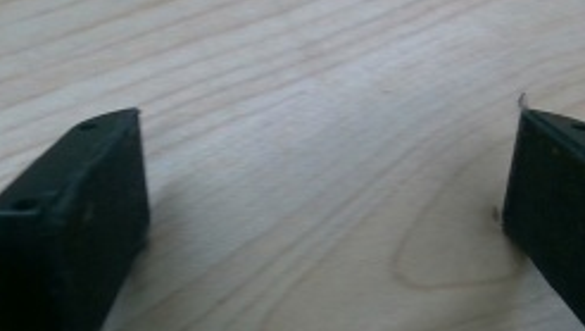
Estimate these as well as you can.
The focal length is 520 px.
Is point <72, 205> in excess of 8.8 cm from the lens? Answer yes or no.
No.
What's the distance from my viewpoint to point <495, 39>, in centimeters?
Approx. 12.1 cm.
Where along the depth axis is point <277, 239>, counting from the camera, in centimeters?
Approx. 10.1 cm.
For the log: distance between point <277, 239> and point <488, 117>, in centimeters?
Approx. 5.3 cm.
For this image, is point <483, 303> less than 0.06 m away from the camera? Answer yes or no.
No.
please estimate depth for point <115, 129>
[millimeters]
Approx. 80 mm.
